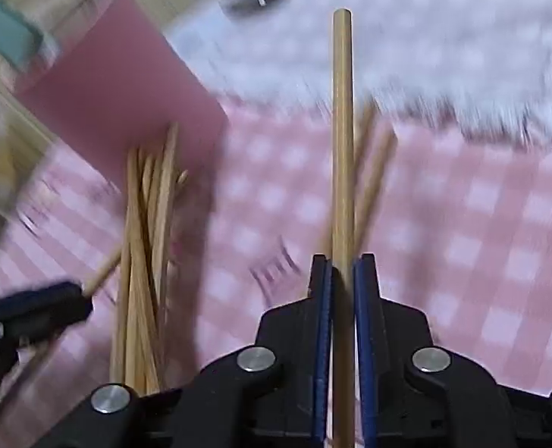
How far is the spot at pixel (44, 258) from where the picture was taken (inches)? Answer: around 12.0 in
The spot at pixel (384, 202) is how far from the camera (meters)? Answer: around 0.196 m
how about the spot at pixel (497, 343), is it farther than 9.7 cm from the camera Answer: yes
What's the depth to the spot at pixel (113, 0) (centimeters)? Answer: around 19.4 cm
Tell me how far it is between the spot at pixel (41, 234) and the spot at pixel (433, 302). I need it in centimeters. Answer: around 28.2 cm
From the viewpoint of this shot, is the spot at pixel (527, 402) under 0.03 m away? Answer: no
